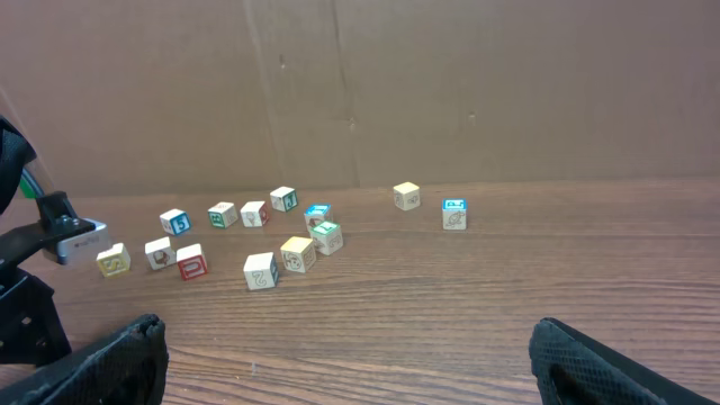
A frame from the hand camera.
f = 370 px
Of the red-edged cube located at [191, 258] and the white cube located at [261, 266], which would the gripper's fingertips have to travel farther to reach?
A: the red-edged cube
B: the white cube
A

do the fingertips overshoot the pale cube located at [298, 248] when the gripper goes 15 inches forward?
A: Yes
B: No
A

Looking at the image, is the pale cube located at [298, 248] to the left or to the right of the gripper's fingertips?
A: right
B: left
B

